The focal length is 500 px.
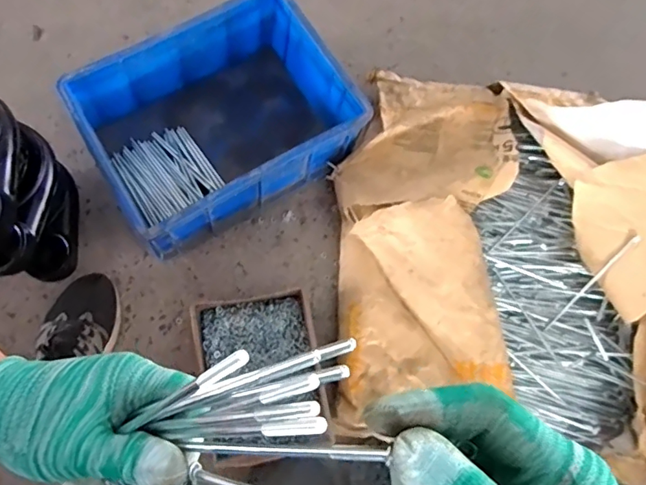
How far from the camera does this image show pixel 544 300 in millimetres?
829

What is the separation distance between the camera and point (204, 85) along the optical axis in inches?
35.20

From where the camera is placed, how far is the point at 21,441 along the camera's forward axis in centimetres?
25.1

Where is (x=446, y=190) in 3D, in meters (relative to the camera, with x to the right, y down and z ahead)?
(0.187, -0.080, 0.798)

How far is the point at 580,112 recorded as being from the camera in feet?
2.56

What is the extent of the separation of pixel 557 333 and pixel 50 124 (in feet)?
3.04

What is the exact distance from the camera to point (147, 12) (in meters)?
0.93

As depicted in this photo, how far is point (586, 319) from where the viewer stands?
80.9 centimetres

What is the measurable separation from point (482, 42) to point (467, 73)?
0.08 meters

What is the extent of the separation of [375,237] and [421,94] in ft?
0.90

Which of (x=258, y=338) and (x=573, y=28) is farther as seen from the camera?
(x=573, y=28)

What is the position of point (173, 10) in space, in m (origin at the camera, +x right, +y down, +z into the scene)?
(-0.288, -0.442, 0.942)

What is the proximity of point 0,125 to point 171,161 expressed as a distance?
30.1 cm

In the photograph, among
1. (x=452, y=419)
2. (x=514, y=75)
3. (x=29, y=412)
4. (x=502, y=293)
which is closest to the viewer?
(x=452, y=419)

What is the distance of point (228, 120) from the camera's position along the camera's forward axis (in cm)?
89.9

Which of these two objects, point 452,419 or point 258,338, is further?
point 258,338

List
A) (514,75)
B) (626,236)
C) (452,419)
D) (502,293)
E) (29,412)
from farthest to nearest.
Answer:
(514,75)
(502,293)
(626,236)
(29,412)
(452,419)

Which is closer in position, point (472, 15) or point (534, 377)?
point (534, 377)

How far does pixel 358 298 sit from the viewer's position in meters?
0.77

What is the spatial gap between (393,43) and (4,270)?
0.79 m

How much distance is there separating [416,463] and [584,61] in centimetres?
106.1

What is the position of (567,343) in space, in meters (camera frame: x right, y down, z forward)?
(0.374, 0.158, 0.808)

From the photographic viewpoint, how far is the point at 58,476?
253mm
